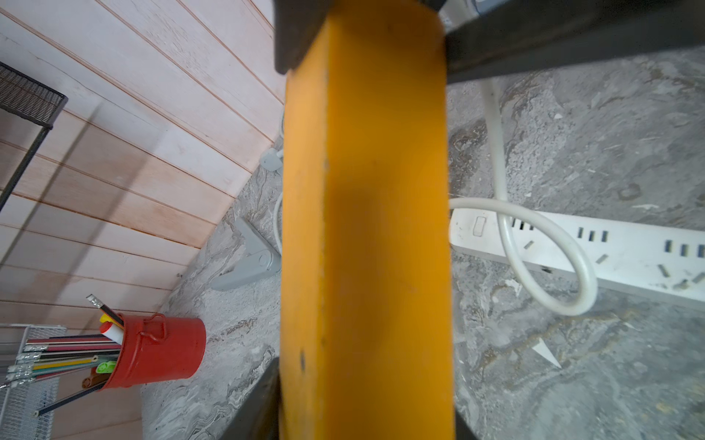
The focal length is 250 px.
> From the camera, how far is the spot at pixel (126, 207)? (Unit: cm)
Around 40.9 centimeters.
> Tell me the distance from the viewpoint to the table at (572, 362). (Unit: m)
Around 0.176 meters.
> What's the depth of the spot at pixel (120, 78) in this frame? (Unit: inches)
Around 13.3 inches.
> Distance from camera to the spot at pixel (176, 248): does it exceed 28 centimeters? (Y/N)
Y.
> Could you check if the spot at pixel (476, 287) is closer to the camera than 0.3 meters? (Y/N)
Y.
